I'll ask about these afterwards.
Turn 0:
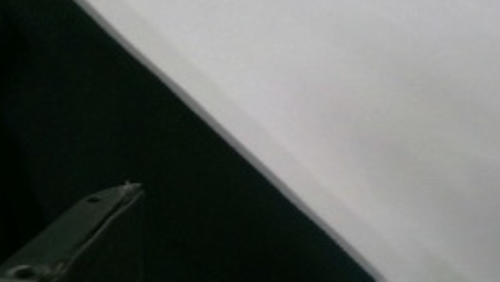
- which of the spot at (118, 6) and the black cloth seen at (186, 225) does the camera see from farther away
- the spot at (118, 6)
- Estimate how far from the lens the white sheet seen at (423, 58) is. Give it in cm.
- I'd estimate 15.9 centimeters.
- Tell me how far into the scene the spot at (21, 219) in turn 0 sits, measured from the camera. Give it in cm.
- Close to 17.2 centimeters.
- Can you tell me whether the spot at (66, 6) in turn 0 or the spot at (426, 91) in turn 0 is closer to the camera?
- The spot at (426, 91) in turn 0, it seems.
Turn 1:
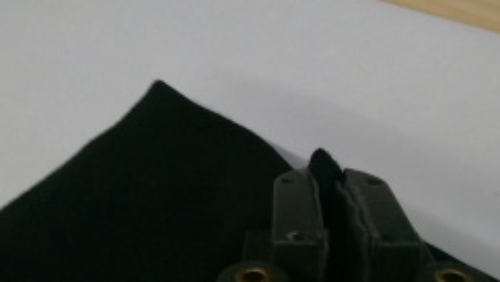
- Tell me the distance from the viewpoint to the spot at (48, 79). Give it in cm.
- 27.0 centimeters, roughly.
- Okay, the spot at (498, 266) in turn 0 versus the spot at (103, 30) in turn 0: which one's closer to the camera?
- The spot at (498, 266) in turn 0, by the look of it.
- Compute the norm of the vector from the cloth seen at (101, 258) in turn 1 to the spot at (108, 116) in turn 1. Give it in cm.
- They're about 7.9 centimeters apart.
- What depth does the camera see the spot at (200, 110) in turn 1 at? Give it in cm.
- About 22.5 centimeters.
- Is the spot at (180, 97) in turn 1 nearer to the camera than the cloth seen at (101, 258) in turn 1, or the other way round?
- Looks like the cloth seen at (101, 258) in turn 1.
